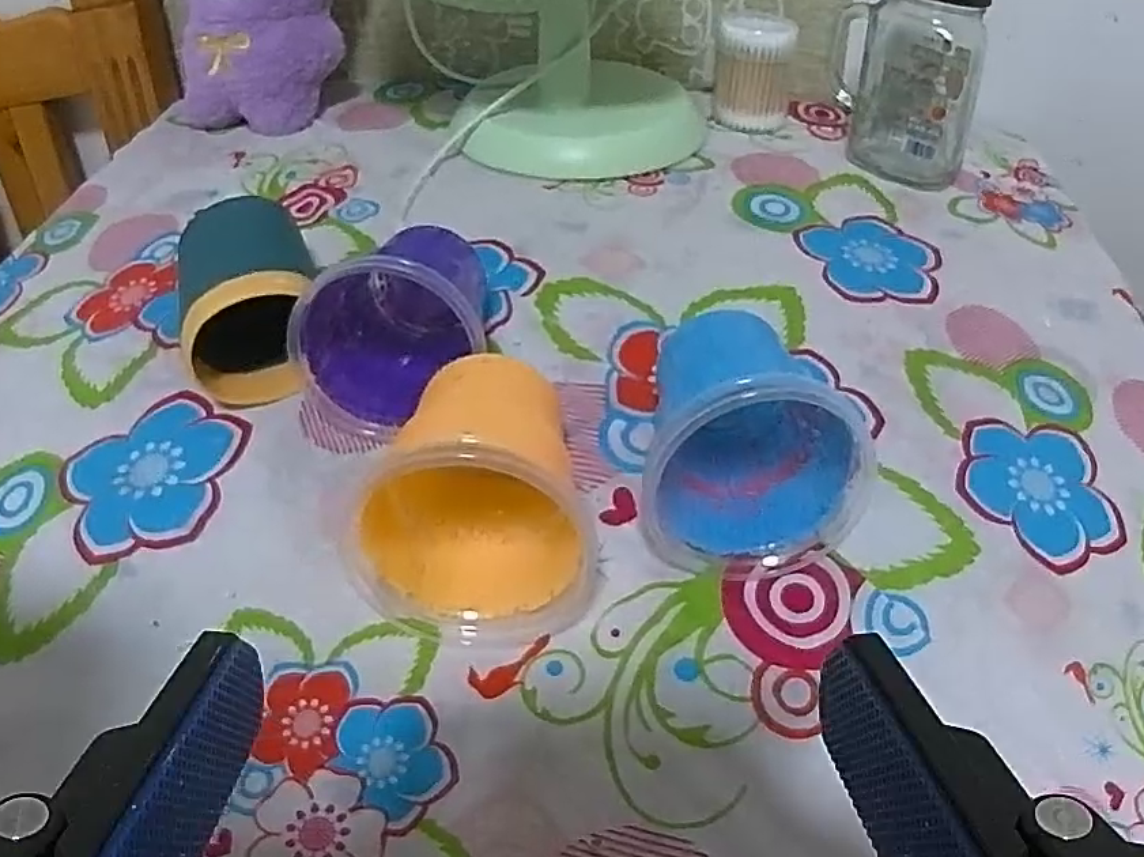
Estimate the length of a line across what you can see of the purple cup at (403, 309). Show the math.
True span ~ 9.3 cm
Edge pixels: (313, 393), (472, 247)
Apparent span = sqrt((472 - 313)**2 + (393 - 247)**2) = 216 px
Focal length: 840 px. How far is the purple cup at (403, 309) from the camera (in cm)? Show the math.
Distance from the camera = focal length * true span / apparent span = 840 * 9.3 / 216 = 36.2 cm
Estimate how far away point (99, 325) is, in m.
0.409
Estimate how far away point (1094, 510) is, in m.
0.296
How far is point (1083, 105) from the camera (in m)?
0.559
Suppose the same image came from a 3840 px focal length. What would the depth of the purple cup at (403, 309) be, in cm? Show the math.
Distance from the camera = focal length * true span / apparent span = 3840 * 9.3 / 216 = 165.3 cm
